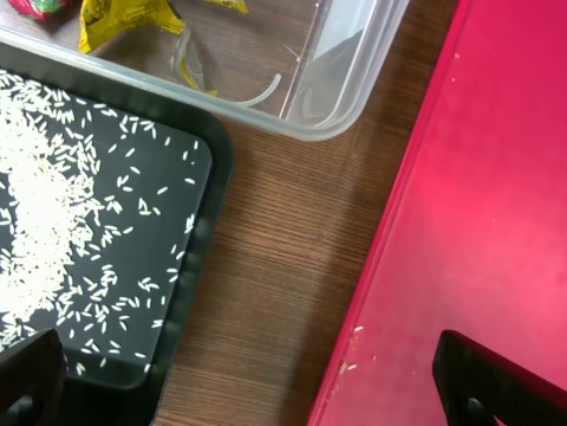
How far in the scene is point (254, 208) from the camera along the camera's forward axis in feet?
0.781

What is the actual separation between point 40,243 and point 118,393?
0.104 meters

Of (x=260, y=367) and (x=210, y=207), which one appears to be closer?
(x=210, y=207)

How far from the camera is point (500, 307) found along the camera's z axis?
27.9cm

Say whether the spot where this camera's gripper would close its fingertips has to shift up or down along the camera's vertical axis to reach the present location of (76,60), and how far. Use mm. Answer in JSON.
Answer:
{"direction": "up", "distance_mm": 85}

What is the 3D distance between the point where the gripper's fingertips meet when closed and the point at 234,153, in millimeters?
145

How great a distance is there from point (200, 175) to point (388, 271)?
13.7 centimetres

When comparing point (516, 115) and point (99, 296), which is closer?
point (99, 296)

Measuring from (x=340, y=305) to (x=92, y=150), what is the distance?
18.2cm

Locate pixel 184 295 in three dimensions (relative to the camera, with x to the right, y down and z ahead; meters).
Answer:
(-0.060, 0.050, 0.229)

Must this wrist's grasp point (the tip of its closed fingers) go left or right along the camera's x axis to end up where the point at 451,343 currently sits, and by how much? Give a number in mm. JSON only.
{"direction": "right", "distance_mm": 47}

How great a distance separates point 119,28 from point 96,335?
0.173m

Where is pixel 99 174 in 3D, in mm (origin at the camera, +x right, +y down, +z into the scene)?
(-106, -22, 213)

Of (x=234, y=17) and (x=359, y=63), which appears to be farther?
(x=234, y=17)

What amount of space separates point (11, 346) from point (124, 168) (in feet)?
0.413

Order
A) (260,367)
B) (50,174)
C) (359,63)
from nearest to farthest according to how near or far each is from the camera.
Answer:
(359,63) < (50,174) < (260,367)

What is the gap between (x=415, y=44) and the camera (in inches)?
9.77

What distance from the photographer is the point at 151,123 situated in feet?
0.710

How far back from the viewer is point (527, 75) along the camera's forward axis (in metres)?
0.263

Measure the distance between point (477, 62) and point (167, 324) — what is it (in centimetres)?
25.7

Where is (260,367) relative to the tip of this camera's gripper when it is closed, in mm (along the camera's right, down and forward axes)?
(-7, 67, 156)

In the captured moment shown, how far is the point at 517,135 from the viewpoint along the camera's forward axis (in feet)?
0.874

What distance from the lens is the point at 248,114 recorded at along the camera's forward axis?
13.7 centimetres

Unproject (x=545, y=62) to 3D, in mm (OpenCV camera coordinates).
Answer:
(171, -99, 264)

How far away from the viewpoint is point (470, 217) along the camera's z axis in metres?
0.266

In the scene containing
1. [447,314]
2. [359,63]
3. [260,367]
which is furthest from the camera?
[447,314]

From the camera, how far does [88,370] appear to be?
225mm
